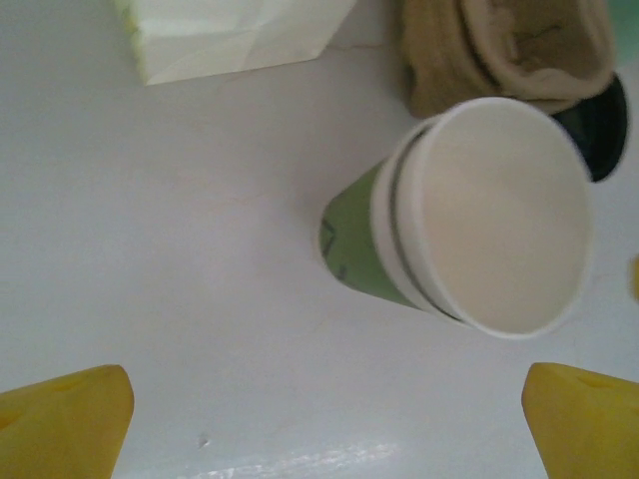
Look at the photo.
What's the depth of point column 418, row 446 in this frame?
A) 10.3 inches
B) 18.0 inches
A) 10.3 inches
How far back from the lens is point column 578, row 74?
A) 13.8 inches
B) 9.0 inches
B) 9.0 inches
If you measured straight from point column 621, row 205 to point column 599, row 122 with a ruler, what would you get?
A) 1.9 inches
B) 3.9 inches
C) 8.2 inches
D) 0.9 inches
B) 3.9 inches
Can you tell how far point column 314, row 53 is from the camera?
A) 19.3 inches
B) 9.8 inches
B) 9.8 inches
